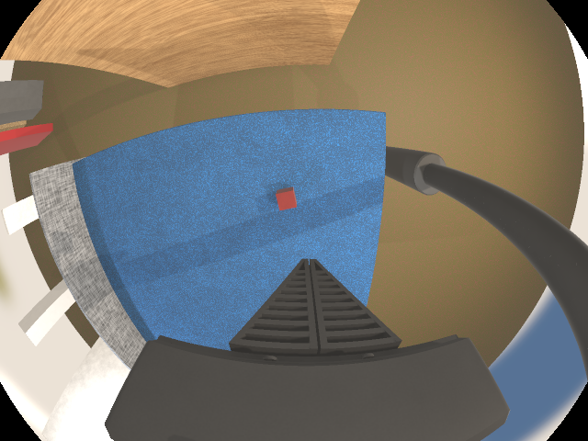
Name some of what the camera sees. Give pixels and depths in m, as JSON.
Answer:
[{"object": "block", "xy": [286, 198], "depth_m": 0.369}]

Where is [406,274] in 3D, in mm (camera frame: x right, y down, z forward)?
(791, 378, 1288)

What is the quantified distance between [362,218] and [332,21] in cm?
61.1

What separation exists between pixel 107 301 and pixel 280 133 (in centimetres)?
78.3

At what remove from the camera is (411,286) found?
1.331 m

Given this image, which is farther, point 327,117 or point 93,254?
point 93,254

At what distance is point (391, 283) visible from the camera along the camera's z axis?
4.317ft

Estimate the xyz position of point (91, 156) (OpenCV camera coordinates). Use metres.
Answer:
(-0.550, -0.173, 0.356)

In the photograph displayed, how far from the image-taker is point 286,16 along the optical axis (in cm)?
40.5

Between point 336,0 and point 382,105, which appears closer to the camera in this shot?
point 336,0

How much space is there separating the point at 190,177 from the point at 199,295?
1.039 feet

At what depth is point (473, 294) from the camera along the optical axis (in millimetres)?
1413

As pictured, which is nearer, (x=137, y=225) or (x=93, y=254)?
(x=137, y=225)

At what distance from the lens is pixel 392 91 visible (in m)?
0.868

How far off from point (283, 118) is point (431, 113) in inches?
41.57

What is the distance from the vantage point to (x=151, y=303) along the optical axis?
53.3 cm

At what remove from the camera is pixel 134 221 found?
425 mm

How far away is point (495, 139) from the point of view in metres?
0.898
